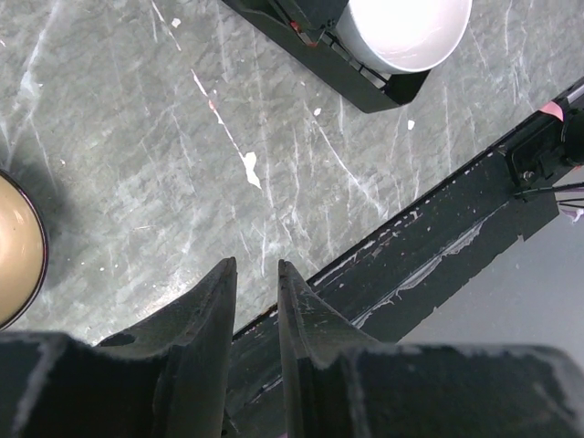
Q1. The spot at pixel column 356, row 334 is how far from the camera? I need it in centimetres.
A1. Around 8.1 centimetres.

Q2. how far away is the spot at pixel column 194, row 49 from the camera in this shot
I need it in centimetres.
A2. Depth: 32.1 centimetres.

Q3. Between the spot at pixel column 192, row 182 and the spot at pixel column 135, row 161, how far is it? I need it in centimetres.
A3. Somewhere around 4.9 centimetres.

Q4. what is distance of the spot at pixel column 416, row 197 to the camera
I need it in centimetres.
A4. It's roughly 42.4 centimetres from the lens.

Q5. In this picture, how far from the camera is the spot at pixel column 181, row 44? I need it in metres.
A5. About 0.316 metres.

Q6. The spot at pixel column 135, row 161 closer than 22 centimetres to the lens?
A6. No

